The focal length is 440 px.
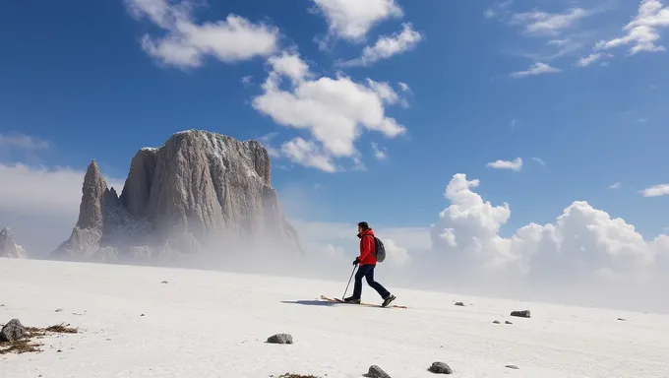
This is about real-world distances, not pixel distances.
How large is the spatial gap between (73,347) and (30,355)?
578 mm

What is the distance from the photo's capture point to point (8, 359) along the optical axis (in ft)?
16.6

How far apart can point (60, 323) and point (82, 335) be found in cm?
127

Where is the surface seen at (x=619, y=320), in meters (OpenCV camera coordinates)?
(8.40, 3.88, 13.08)

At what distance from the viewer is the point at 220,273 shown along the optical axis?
85.6ft

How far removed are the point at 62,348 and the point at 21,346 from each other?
0.47 metres

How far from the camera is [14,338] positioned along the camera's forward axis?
5949 millimetres

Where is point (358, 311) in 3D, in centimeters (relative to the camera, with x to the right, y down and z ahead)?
(62, 313, 1132)

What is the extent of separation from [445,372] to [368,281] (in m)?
7.98

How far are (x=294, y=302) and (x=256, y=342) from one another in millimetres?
5918

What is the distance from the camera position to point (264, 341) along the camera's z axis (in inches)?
268

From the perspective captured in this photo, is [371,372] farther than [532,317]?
No

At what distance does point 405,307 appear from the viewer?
12836mm

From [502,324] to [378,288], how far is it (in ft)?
12.7

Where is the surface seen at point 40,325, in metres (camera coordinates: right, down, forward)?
(-4.89, 2.27, 7.39)

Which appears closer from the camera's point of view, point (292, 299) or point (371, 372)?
point (371, 372)

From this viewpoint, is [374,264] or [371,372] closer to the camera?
[371,372]

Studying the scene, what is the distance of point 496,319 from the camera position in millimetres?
11117

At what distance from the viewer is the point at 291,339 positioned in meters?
6.75

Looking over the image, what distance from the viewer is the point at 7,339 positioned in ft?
19.2

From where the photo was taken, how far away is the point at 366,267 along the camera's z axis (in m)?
13.4
